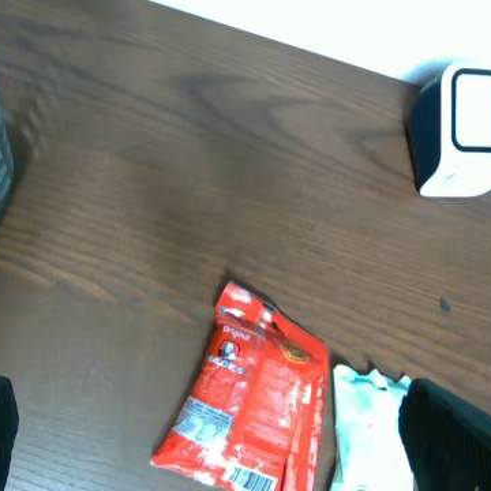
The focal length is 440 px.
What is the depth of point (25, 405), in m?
0.375
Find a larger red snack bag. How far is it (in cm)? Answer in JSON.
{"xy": [243, 441], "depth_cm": 36.2}
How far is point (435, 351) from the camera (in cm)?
44.6
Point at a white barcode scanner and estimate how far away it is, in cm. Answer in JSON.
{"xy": [464, 117], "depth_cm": 44.6}
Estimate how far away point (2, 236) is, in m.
0.414
